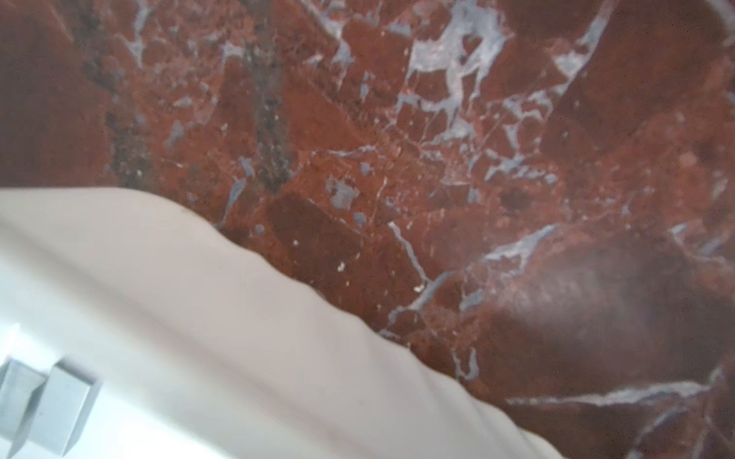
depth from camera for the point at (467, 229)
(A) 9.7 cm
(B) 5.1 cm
(A) 9.7 cm
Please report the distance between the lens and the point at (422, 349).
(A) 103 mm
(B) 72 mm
(A) 103 mm
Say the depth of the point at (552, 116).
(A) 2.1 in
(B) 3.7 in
(B) 3.7 in
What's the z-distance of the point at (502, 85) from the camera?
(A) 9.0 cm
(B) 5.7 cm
(A) 9.0 cm
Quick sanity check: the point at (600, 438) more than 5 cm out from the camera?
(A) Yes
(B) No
(A) Yes
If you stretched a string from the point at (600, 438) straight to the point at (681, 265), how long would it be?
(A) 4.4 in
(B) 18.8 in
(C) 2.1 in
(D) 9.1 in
(C) 2.1 in
